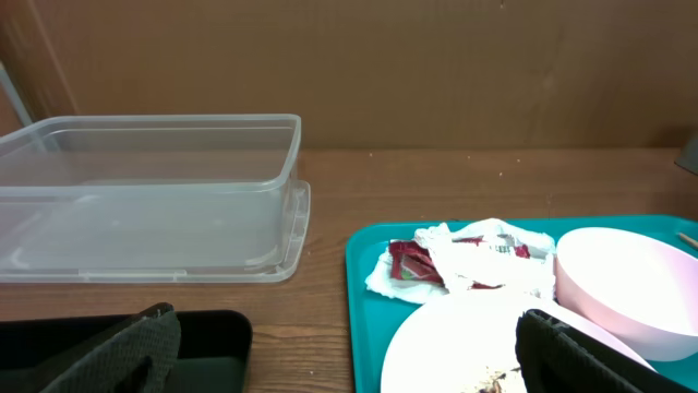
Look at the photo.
- closest to fingertips between the teal tray located at (x=378, y=312) and the bowl located at (x=626, y=285): teal tray
